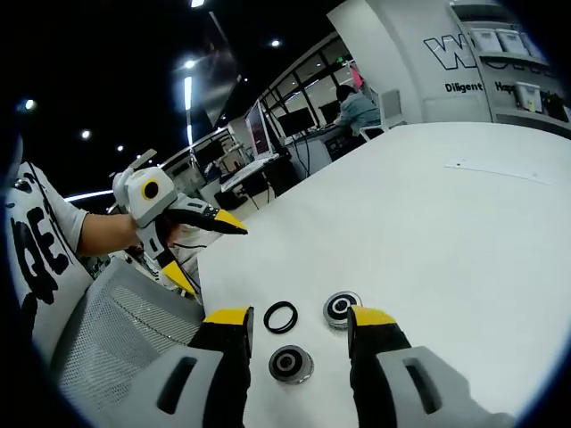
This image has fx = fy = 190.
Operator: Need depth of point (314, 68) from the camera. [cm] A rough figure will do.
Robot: 307cm
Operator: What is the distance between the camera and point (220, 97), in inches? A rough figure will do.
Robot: 25in
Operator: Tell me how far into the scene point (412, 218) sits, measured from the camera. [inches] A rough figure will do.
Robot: 10in
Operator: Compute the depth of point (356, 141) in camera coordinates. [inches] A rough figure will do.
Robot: 81in
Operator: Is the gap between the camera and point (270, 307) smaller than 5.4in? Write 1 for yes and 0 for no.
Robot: 0
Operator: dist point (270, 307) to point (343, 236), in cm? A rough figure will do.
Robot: 16cm
